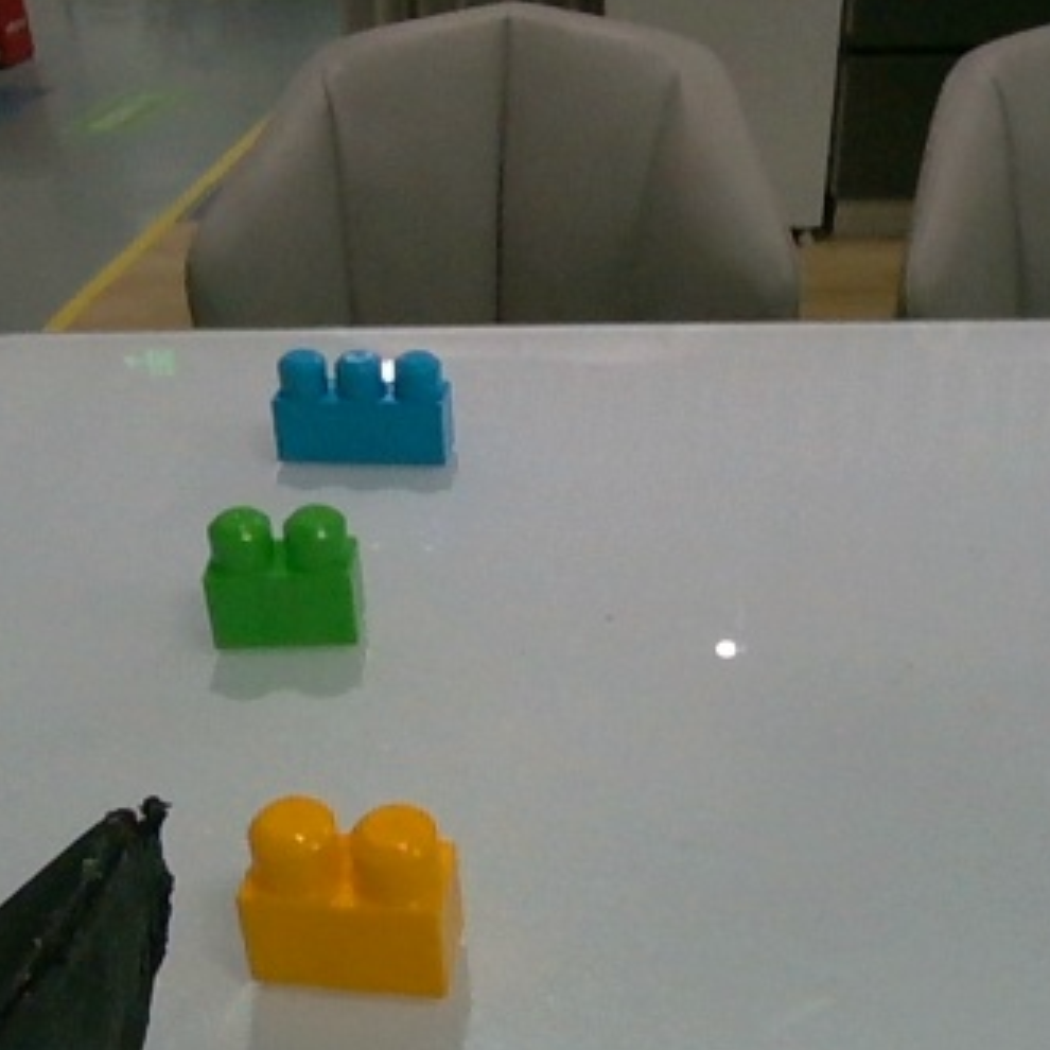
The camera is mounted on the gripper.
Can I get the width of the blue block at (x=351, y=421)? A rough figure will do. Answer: Just about 62 mm.
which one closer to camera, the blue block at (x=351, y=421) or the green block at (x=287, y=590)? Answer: The green block sits closer.
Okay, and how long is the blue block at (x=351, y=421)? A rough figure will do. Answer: My estimate is 97 mm.
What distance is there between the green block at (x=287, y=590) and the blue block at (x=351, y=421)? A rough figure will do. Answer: Approximately 177 mm.
